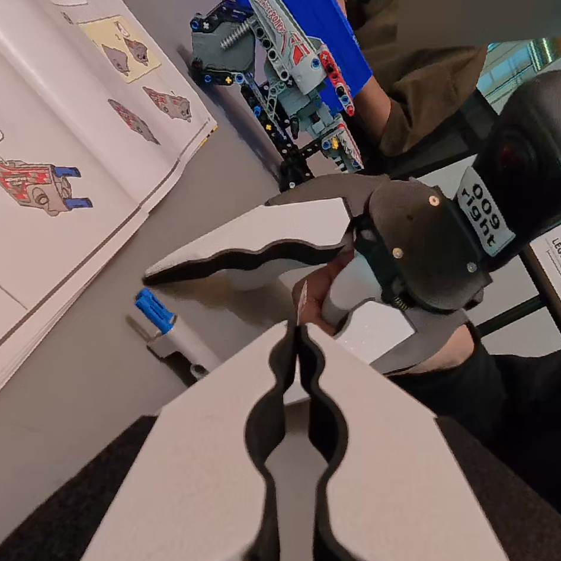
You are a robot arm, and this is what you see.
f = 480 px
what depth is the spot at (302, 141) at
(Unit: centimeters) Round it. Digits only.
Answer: 67
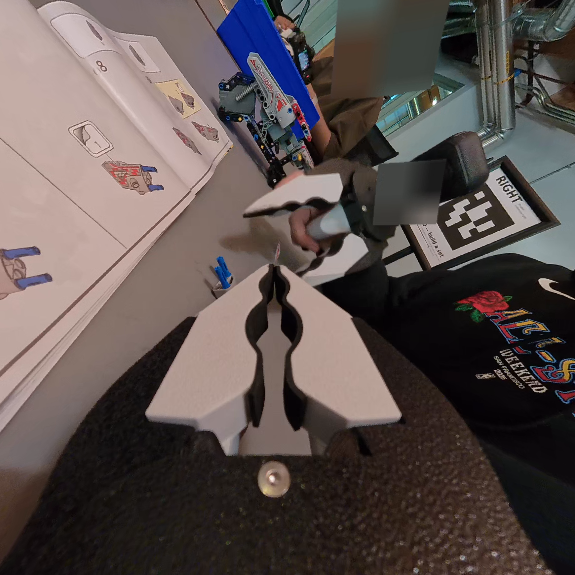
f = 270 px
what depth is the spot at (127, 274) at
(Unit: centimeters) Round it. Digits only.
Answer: 14
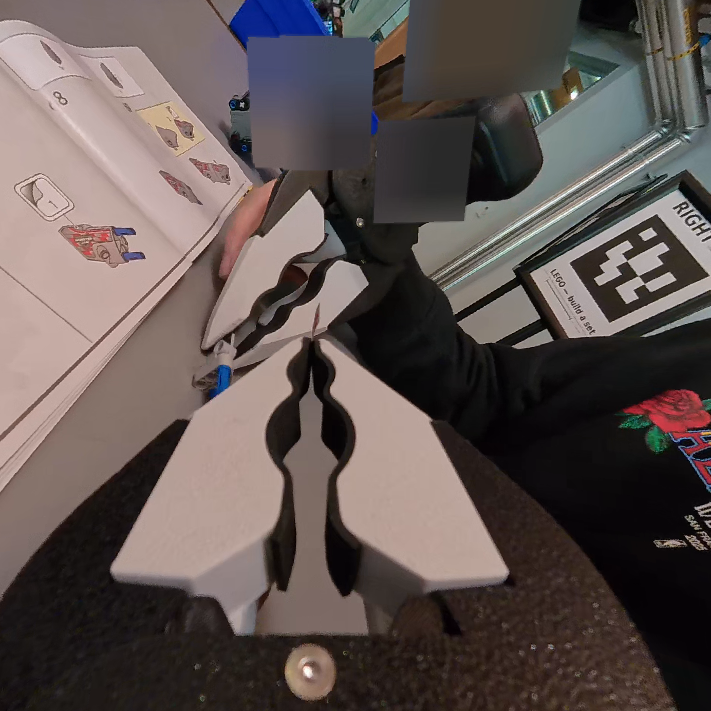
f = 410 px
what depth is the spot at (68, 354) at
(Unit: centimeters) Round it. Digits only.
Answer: 14
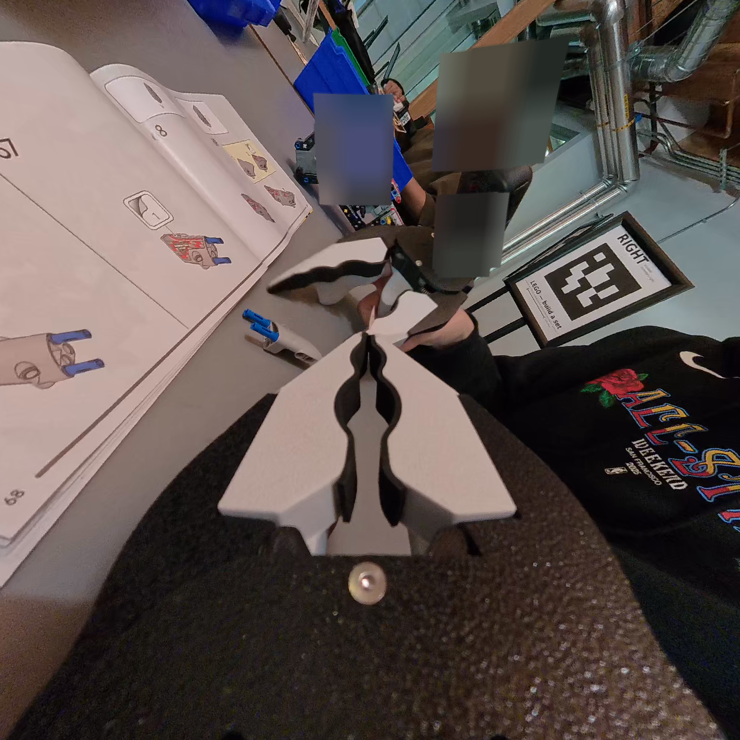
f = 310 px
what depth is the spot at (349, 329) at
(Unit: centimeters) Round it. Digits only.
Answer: 31
